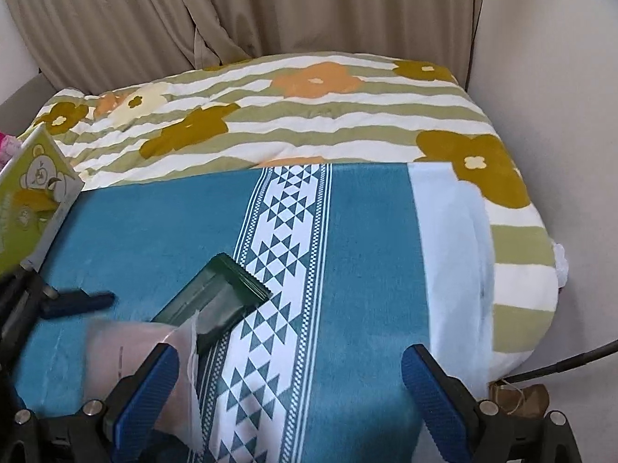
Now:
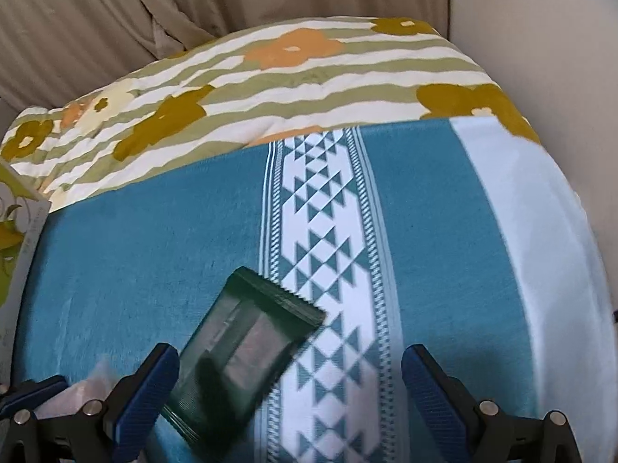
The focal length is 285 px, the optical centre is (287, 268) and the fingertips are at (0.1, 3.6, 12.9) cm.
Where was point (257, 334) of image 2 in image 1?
[222, 297]
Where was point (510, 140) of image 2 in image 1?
[454, 184]
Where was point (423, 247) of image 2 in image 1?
[352, 256]
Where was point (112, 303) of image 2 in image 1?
[124, 264]
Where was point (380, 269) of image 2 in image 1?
[315, 267]
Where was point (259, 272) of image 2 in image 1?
[233, 258]
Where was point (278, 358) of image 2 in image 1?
[232, 316]
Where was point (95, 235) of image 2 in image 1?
[118, 215]
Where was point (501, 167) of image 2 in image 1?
[437, 205]
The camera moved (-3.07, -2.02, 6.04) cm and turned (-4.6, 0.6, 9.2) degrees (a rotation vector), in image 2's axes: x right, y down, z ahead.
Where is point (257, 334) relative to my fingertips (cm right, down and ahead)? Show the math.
Match in image 1: (222, 297)
Lens distortion: small
Corrected for the turn = (222, 297) rotated by (4.6, -0.6, -9.2) degrees = (223, 284)
Parallax in y = 284 - 334 = -50 px
Pixels from centre = 284 - 268 = 16 px
Depth = (focal length * move down - pixels from centre * move ahead) / parallax = (285 * (-2.02) - 16 * 6.04) / (-50) = (-575.7 - 96.64) / (-50) = -672.34 / (-50) = 13.4 cm
Right of the camera = (x - centre x) * depth / focal length = (257 - 287) * 13.4 / 285 = -1.4 cm
Down from the camera = (y - centre y) * depth / focal length = (334 - 268) * 13.4 / 285 = 3.1 cm
Offset = (right, down, depth) - fingertips = (-1.4, 3.1, 13.4) - (0.1, 3.6, 12.9) = (-1.5, -0.5, 0.5) cm
Between the fingers? maybe
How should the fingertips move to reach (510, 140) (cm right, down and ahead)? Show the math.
Match in image 1: (454, 184)
Lens distortion: too large to triangulate
Estimated depth: about 13.8 cm
Right of the camera: about 15.7 cm
Down from the camera: about -9.1 cm
Offset = (right, down, depth) - fingertips = (15.7, -9.1, 13.8) - (0.1, 3.6, 12.9) = (15.6, -12.7, 0.9) cm
Between the fingers? no
